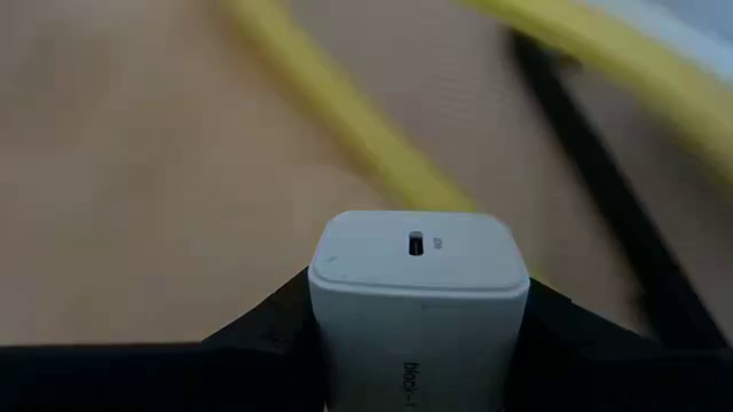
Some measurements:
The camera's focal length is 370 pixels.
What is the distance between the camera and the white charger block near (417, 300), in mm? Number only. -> 64
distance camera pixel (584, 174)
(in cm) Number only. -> 12.6
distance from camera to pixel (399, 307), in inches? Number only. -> 2.5
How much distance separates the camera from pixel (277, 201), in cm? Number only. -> 13.0
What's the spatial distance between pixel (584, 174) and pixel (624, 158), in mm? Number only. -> 16
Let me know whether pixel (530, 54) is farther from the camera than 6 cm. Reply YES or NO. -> YES
